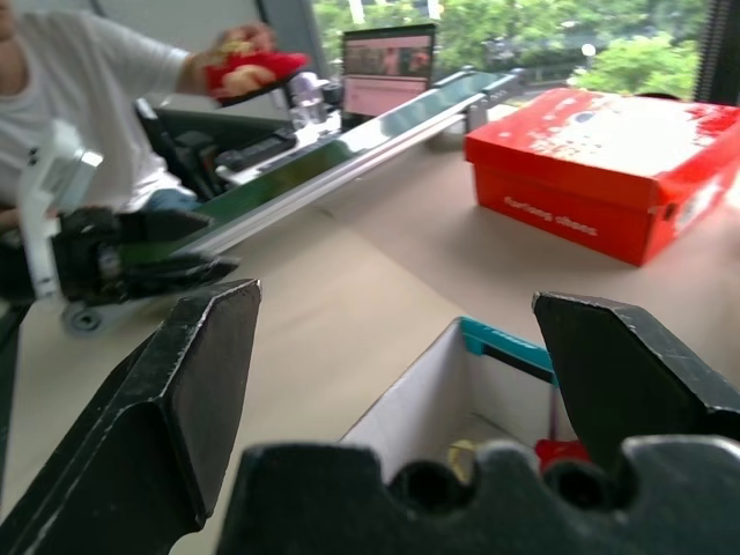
(1) Tell me the distance from the viewpoint to the spot at (471, 177). I need it in inches. Roughly is fine. Answer in JSON.
Solution: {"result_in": 23}
(2) distance camera the spot at (245, 158)
I need it in inches. Roughly is fine. Answer in JSON.
Solution: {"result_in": 41}
(3) Give me the depth of the spot at (667, 263). I need it in inches. Roughly is fine. Answer in JSON.
Solution: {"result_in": 15}
